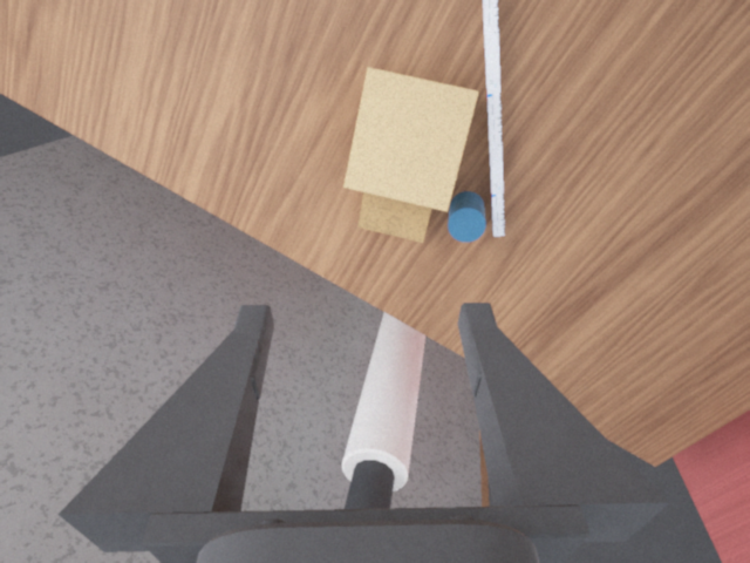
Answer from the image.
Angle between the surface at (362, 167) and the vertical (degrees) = 73°
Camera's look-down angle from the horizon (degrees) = 58°
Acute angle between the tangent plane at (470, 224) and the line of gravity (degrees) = 90°
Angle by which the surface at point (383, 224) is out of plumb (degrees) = 90°
